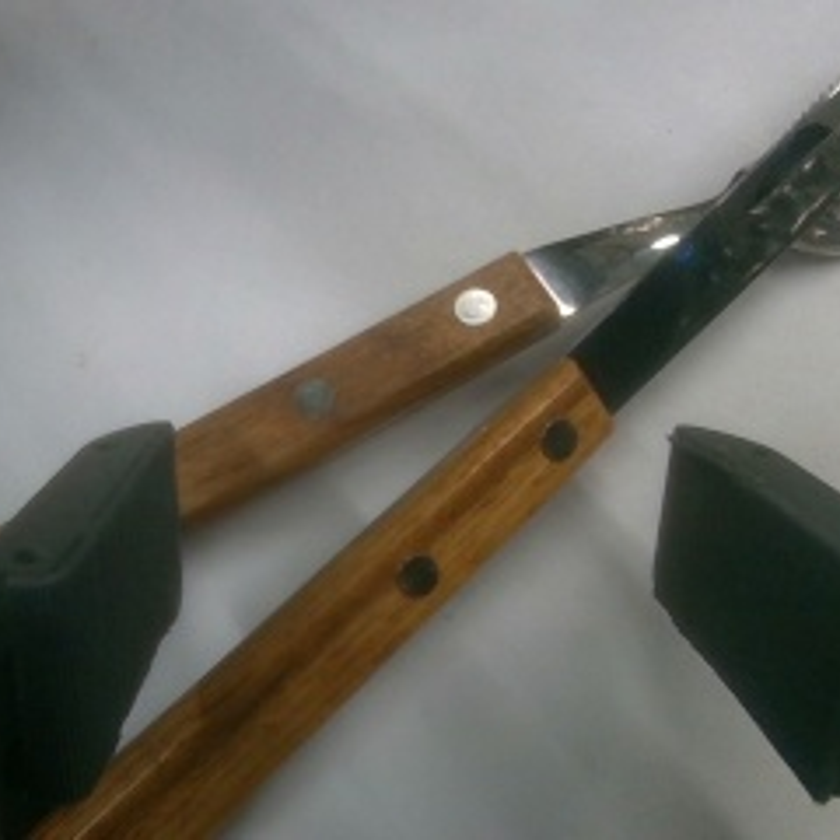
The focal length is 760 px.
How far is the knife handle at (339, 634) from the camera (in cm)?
10.1
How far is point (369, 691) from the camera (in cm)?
10.9
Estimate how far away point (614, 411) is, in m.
0.11
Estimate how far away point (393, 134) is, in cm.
15.1
